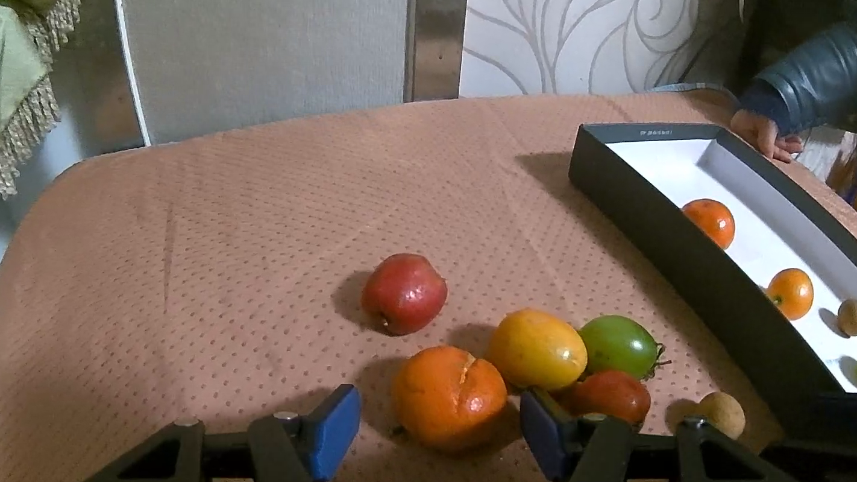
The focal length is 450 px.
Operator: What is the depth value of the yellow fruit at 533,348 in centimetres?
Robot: approx. 16.6 cm
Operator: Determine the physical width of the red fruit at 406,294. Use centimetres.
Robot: approx. 3.2 cm
